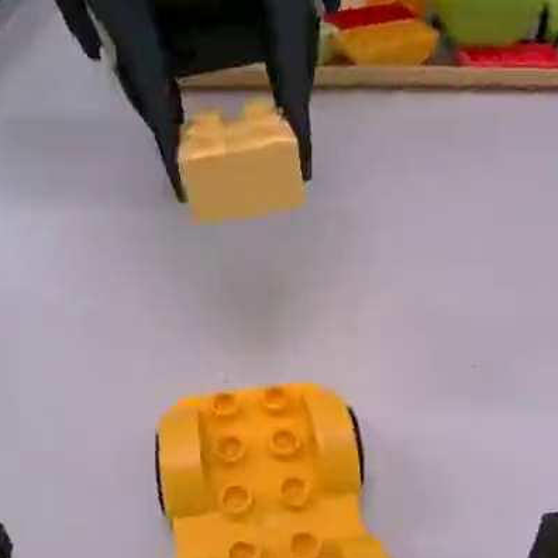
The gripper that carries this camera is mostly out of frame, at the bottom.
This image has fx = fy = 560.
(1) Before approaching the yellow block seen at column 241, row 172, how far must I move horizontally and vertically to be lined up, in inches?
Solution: left 0.3 / up 2.0
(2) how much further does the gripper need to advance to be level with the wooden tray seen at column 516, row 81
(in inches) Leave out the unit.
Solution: 13.1
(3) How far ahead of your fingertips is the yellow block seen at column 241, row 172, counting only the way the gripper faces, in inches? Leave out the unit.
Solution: 3.2
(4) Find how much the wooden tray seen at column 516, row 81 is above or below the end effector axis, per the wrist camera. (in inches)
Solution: up 2.8
